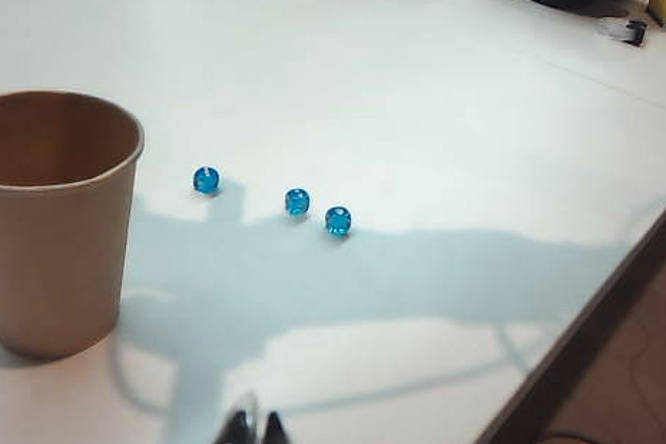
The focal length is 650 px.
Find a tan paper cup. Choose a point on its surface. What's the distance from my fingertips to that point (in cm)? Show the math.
Where the fingertips would meet: at (253, 438), depth ≈ 9.5 cm
Tan paper cup: at (29, 169), depth ≈ 28.3 cm
Ahead = object depth - fingertip depth = 28.3 - 9.5 = 18.8 cm
Right of the fingertips ≈ -11.6 cm
Down from the fingertips ≈ -4.1 cm
Total distance = sqrt(ahead^2 + right^2 + down^2) = sqrt(18.8^2 + (-11.6)^2 + (-4.1)^2) = 22.5 cm
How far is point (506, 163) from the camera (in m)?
0.471
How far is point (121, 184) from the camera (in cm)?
24.7
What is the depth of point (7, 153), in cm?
27.4
